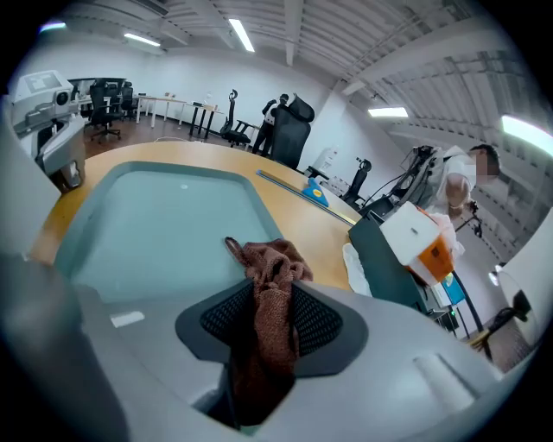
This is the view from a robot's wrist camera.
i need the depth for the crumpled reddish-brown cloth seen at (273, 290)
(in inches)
Approximately 3.6 in.
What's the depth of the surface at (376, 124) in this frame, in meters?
The depth is 2.848 m.
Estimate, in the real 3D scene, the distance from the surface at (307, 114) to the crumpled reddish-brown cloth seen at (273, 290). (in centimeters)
Roughly 136.6 cm.
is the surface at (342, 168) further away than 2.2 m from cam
Yes
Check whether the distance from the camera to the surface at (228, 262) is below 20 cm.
Yes
